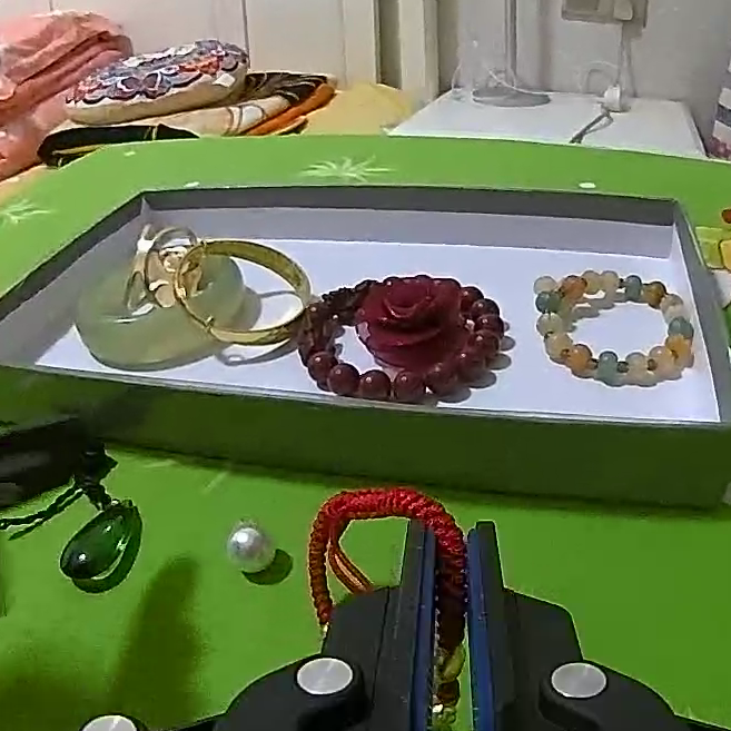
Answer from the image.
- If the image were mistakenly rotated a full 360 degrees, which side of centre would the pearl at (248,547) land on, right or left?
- Left
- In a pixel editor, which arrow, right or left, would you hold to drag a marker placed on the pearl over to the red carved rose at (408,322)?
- Right
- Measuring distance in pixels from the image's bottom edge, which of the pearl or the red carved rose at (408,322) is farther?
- The red carved rose
